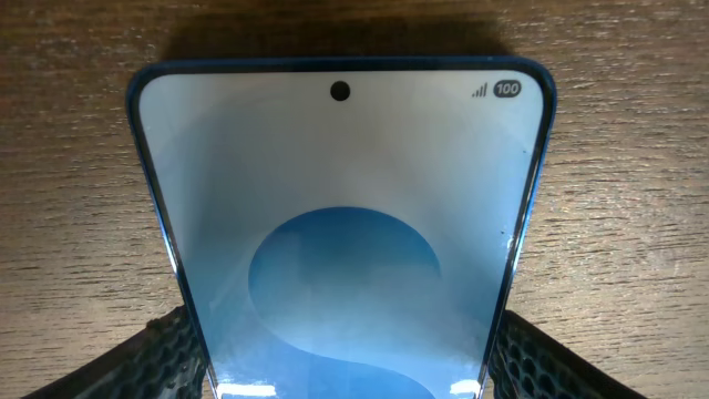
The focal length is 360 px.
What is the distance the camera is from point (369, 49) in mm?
67

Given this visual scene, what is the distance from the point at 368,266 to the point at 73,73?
6.9 cm

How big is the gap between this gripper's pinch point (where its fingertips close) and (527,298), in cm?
4.8

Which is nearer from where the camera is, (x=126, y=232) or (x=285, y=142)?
(x=285, y=142)

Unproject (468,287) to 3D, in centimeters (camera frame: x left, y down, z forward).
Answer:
(-2.5, 1.9, 7.8)

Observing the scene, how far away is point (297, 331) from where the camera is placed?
0.275 feet

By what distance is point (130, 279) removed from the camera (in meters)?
0.091

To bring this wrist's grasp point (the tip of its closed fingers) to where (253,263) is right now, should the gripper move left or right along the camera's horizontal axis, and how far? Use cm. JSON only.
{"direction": "left", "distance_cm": 2.0}

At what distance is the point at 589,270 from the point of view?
9.3cm

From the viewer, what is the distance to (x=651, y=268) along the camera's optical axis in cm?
9.3

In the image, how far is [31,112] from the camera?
0.071 metres

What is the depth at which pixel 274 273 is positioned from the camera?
0.248ft

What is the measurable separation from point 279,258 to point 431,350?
45 mm

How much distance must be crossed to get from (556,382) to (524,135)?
0.153 ft

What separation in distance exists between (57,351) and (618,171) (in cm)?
15.6

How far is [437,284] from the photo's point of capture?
0.078 metres

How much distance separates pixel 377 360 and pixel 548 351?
39 mm

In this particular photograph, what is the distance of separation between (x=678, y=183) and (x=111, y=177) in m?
0.127

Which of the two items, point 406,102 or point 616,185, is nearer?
point 406,102

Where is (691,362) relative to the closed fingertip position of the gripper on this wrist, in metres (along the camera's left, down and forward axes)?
(-0.105, 0.017, 0.015)

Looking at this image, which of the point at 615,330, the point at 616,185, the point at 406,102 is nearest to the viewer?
the point at 406,102

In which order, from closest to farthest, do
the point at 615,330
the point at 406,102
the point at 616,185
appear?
the point at 406,102 < the point at 616,185 < the point at 615,330

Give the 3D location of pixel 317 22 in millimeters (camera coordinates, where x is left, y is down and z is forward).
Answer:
(7, -32, 65)

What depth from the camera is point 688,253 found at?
0.297 feet

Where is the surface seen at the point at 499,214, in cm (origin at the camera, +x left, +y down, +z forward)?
(-2.8, 0.3, 7.0)

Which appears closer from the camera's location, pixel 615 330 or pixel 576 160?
pixel 576 160
